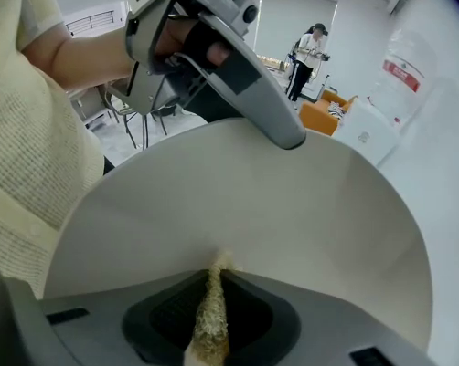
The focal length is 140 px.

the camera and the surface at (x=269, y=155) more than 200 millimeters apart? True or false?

false

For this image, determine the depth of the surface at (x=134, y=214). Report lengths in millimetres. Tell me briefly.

81 millimeters, roughly.

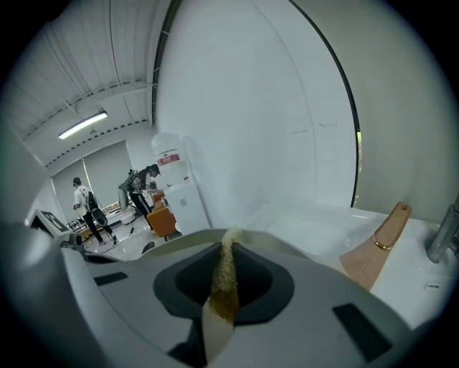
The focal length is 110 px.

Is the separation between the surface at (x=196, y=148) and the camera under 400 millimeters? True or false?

false

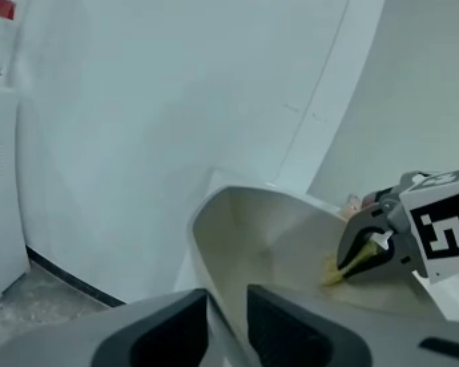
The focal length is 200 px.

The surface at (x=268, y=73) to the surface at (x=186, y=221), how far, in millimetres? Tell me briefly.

449 millimeters

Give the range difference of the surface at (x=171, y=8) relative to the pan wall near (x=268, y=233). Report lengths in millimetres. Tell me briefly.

by 122 millimeters

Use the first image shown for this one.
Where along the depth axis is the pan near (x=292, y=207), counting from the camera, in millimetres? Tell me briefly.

Somewhere near 133 millimeters.

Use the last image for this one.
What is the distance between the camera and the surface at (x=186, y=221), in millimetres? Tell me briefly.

Somewhere near 571 millimeters.

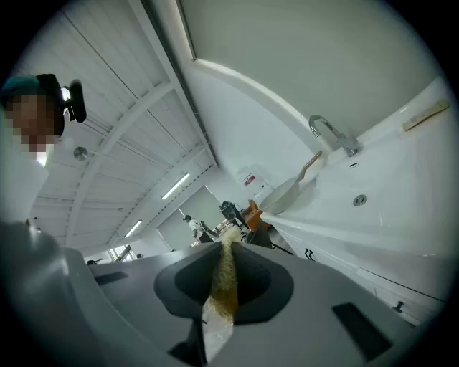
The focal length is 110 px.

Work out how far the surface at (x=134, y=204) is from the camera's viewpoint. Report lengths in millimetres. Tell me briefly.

I'd say 2652 millimeters.

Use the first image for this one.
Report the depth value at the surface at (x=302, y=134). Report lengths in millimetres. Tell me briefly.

About 93 millimeters from the camera.

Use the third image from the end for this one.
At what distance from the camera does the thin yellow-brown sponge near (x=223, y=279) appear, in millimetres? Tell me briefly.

It's 90 millimeters away.

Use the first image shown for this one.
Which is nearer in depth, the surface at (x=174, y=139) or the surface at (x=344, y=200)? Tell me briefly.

It looks like the surface at (x=174, y=139) is nearer.

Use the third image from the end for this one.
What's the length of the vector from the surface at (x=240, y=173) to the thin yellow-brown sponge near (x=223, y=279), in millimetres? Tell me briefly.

Roughly 409 millimeters.

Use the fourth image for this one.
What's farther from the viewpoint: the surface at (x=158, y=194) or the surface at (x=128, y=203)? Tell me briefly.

The more distant is the surface at (x=158, y=194).

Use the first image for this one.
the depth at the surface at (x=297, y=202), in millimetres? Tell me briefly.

Approximately 133 millimeters.

